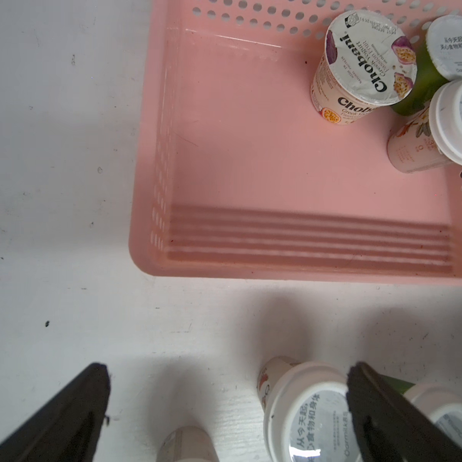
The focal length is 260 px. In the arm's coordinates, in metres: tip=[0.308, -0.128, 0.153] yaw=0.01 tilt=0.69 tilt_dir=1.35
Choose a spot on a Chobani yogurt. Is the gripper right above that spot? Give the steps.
Chobani yogurt: at (365, 74)
Going straight down, the gripper lands at: (200, 318)
Offset right in the picture ≈ 0.141 m
Offset up in the picture ≈ 0.202 m
Picture right, in the arm's axes = (cos(yaw), sin(yaw)) = (cos(0.01), sin(0.01)) = (1.000, 0.010)
Picture up, in the arm's axes = (-sin(yaw), cos(yaw)) = (-0.010, 1.000)
Move = offset right × picture right + offset up × picture up = 0.141 × (1.000, 0.010) + 0.202 × (-0.010, 1.000) = (0.139, 0.203) m
Target = tip + move = (0.308, -0.128) + (0.139, 0.203) = (0.447, 0.075) m
Distance to move = √(0.139² + 0.203²) = 0.246 m
Lined up (within 0.02 m)? 0.246 ≥ 0.02, so no
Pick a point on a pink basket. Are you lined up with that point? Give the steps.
Pink basket: at (270, 193)
Going straight down, the gripper lands at: (200, 318)
Offset right in the picture ≈ 0.068 m
Offset up in the picture ≈ 0.111 m
Picture right, in the arm's axes = (cos(yaw), sin(yaw)) = (cos(0.01), sin(0.01)) = (1.000, 0.010)
Picture up, in the arm's axes = (-sin(yaw), cos(yaw)) = (-0.010, 1.000)
Move = offset right × picture right + offset up × picture up = 0.068 × (1.000, 0.010) + 0.111 × (-0.010, 1.000) = (0.067, 0.112) m
Target = tip + move = (0.308, -0.128) + (0.067, 0.112) = (0.375, -0.016) m
Distance to move = √(0.067² + 0.112²) = 0.131 m
Lined up (within 0.02 m)? 0.131 ≥ 0.02, so no
